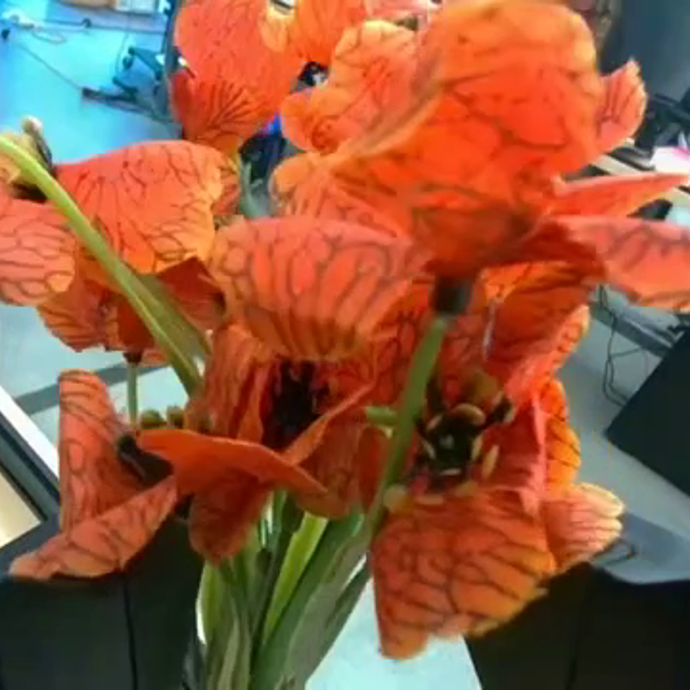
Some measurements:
- tool-frame planar TCP move to the green stem at (x=127, y=280): 3.1 centimeters to the left and 3.2 centimeters up
